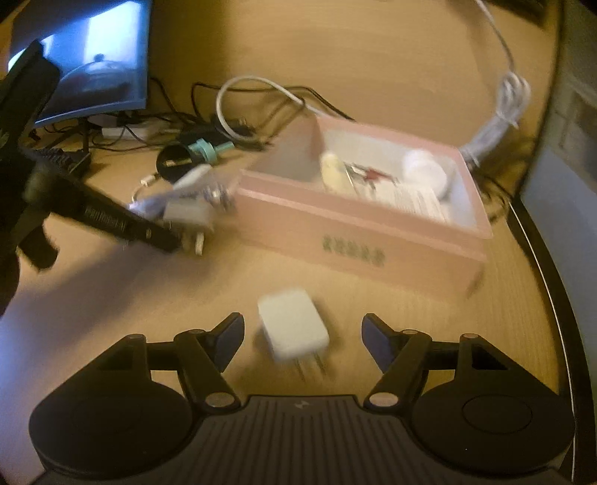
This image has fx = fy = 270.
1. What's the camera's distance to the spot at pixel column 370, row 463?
1.5in.
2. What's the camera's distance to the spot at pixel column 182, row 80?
16.6in.
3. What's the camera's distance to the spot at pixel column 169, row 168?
12.4in.
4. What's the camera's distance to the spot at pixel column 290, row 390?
5.9in.
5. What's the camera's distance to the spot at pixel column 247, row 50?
14.0in.
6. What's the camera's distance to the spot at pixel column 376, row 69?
12.6in.
